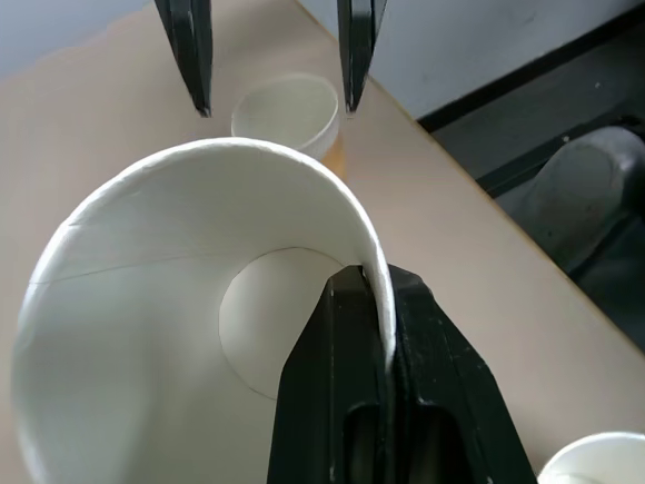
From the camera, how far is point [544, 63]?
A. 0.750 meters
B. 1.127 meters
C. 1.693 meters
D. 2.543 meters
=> B
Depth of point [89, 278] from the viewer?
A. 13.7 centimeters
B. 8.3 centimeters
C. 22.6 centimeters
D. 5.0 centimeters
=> B
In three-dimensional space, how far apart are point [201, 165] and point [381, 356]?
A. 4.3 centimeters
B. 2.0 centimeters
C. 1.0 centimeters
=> A
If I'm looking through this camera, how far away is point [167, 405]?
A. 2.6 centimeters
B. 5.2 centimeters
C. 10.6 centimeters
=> C
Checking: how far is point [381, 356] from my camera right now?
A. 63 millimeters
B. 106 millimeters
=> A
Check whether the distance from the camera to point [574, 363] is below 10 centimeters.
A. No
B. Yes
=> A
